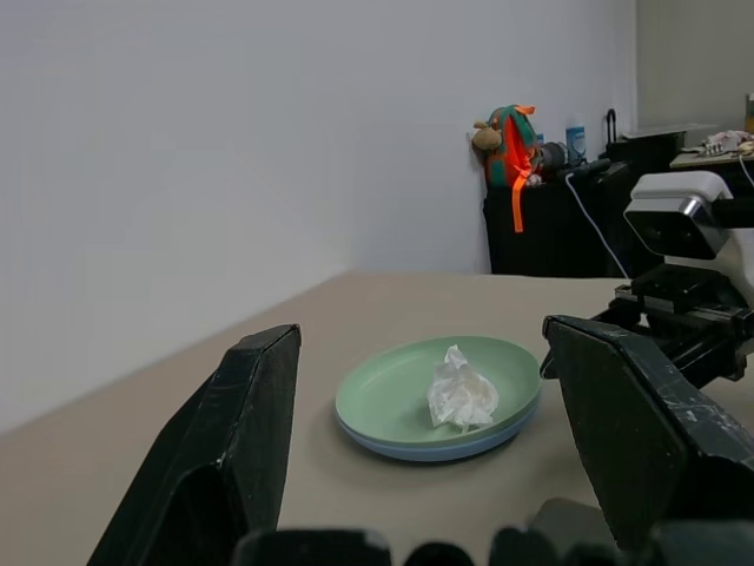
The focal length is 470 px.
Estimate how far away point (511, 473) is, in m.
0.325
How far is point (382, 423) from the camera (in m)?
0.405
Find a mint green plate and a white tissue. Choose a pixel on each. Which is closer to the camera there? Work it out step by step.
Mint green plate: at (381, 401), depth ≈ 44.2 cm
White tissue: at (462, 397), depth ≈ 39.9 cm
Depths: 39.9 < 44.2
Closer to the camera: white tissue
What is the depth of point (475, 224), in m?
1.276
